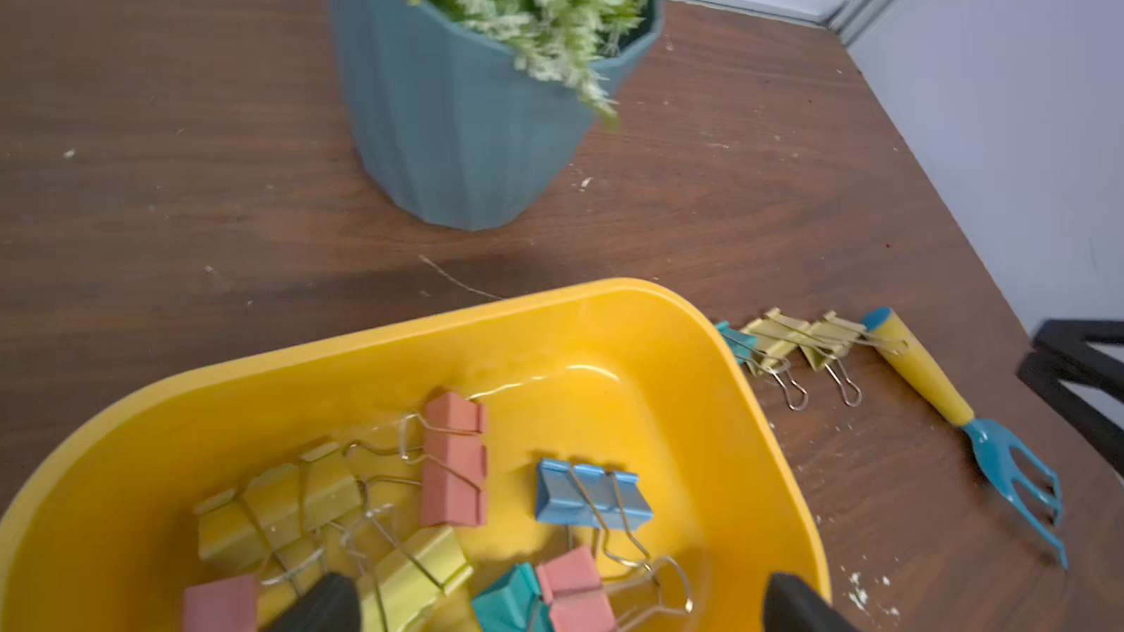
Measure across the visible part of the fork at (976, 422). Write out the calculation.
True span ~ 20.7 cm
Edges: (879, 309), (1061, 522)
Span in pixels = sqrt((1061 - 879)**2 + (522 - 309)**2) = 280 px
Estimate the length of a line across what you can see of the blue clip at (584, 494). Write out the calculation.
True span ~ 5.2 cm
Edges: (537, 490), (644, 499)
Span in pixels = sqrt((644 - 537)**2 + (499 - 490)**2) = 107 px
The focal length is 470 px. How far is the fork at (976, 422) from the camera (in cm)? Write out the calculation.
Distance from the camera = focal length * true span / span in pixels = 470 * 20.7 / 280 = 34.7 cm
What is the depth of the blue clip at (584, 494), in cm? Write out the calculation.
Distance from the camera = focal length * true span / span in pixels = 470 * 5.2 / 107 = 22.8 cm
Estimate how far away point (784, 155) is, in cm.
42.1
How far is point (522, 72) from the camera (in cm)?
15.8
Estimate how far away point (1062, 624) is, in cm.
32.4
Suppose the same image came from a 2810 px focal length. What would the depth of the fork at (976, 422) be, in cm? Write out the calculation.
Distance from the camera = focal length * true span / span in pixels = 2810 * 20.7 / 280 = 207.7 cm
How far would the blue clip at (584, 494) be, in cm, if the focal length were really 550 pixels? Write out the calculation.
Distance from the camera = focal length * true span / span in pixels = 550 * 5.2 / 107 = 26.7 cm
